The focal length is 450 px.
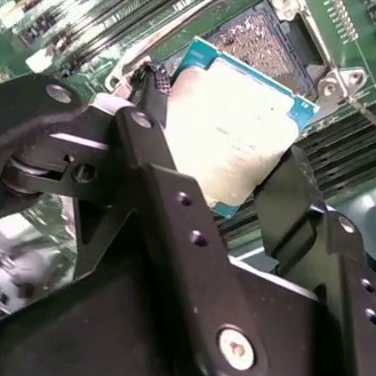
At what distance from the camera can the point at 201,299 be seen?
0.070m

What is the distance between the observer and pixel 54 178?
10.7 centimetres

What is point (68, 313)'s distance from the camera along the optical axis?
6.6 centimetres

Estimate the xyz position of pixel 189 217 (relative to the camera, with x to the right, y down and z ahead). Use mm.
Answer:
(0, 5, 85)

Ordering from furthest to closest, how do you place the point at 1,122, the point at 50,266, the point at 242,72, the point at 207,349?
1. the point at 50,266
2. the point at 242,72
3. the point at 1,122
4. the point at 207,349

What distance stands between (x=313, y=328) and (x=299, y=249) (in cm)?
4.0

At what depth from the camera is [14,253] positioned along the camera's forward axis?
298 mm

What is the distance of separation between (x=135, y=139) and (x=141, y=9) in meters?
0.102

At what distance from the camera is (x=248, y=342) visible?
0.068m

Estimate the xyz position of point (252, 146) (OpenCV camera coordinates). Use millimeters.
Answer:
(21, -14, 150)

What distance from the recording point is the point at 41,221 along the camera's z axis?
26.1 centimetres

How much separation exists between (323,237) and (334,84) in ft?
0.334

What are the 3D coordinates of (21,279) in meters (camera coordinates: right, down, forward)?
(-0.115, 0.063, 0.314)

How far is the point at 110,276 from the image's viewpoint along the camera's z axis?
76mm

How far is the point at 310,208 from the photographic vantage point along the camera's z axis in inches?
5.16

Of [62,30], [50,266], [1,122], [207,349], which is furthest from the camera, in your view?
[50,266]

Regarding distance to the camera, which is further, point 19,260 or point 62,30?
point 19,260

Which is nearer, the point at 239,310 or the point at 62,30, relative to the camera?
the point at 239,310

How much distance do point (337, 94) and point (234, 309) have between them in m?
0.155

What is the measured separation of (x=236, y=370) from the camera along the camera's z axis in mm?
62

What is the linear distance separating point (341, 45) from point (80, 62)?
0.115m

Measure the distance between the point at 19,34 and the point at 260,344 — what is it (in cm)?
15.9

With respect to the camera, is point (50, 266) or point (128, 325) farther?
point (50, 266)
